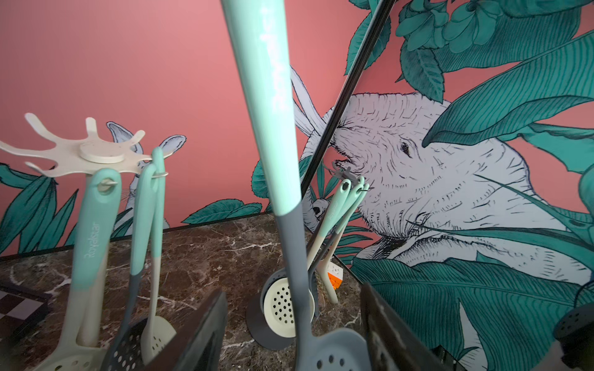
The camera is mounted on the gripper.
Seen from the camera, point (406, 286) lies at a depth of 75.7 centimeters.
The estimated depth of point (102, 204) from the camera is 14.4 centimeters.
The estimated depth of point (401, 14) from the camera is 75.1 centimeters.
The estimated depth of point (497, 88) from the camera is 58.3 centimeters.
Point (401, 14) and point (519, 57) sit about 38.5 centimeters from each other.
